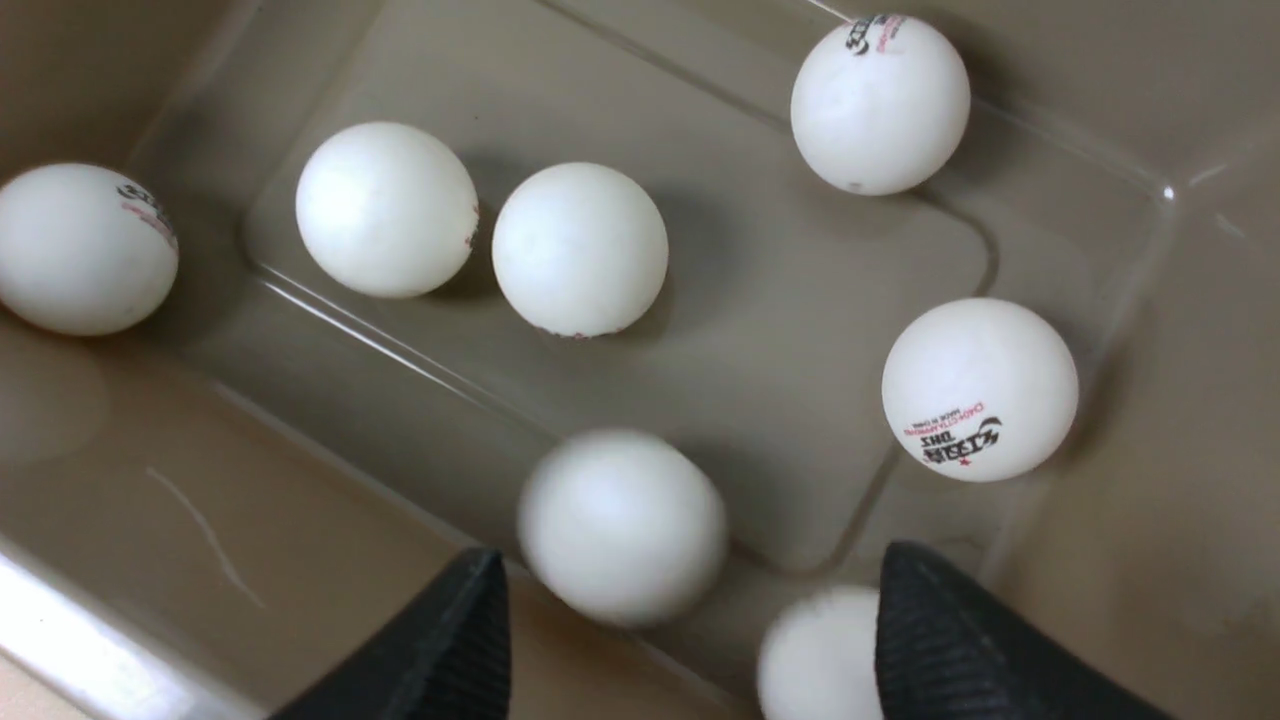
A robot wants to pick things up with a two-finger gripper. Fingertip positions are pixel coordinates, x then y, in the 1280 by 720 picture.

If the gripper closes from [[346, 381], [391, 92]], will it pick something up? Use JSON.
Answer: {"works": true}

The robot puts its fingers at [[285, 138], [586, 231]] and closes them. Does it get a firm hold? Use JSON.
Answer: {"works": false, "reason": "blocked"}

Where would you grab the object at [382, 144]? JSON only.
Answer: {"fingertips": [[360, 386], [446, 91]]}

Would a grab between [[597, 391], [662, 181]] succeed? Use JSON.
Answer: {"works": true}

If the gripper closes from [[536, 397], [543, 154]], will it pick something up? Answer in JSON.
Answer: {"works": true}

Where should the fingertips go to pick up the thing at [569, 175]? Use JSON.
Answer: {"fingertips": [[586, 388], [603, 161]]}

